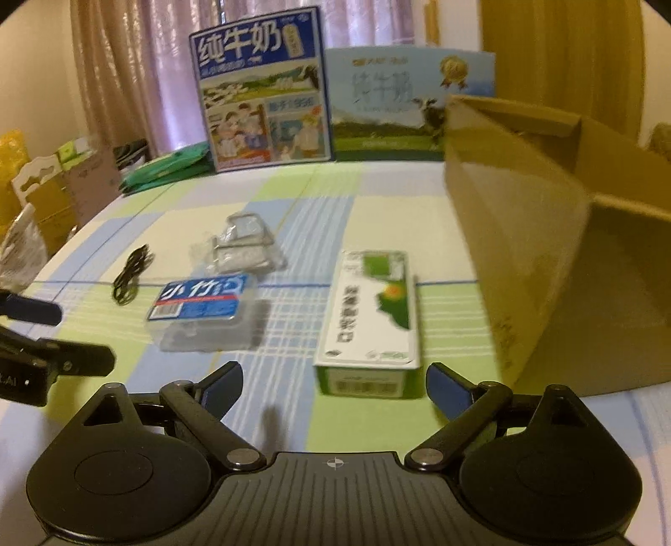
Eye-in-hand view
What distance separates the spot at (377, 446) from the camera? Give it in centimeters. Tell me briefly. Maybe 15.0 cm.
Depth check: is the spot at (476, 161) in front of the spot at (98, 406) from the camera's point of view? no
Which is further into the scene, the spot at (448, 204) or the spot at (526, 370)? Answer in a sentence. The spot at (448, 204) is the farther one.
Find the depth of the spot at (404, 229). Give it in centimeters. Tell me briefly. Somewhere near 31.4 cm.
